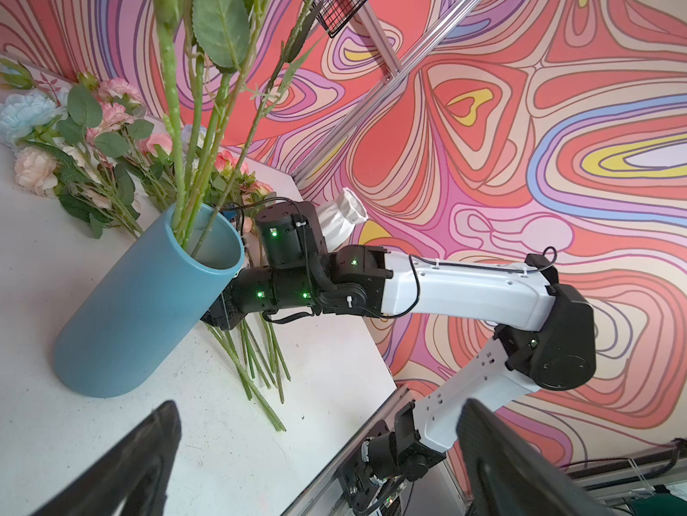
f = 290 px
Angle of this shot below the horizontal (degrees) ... 23
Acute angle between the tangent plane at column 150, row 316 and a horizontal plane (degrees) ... 86
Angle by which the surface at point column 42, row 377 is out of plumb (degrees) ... 90
